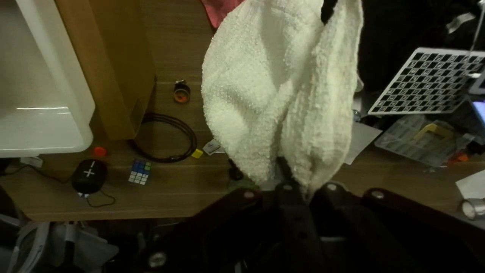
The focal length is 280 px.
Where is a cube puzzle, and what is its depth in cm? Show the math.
Location: (139, 173)
Edge pixels: (137, 183), (143, 161)
Size in pixels = √((143 − 137)² + (183 − 161)²) = 23 px
Real size ≈ 8.1 cm
Distance from the camera = focal length × real size ÷ size in pixels = 280 × 8.1 ÷ 23 = 98.6 cm
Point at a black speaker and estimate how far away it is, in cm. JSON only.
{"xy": [89, 175], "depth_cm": 89.8}
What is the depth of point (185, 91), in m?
0.782
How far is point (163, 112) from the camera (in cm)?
84.0
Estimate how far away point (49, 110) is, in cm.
49.0
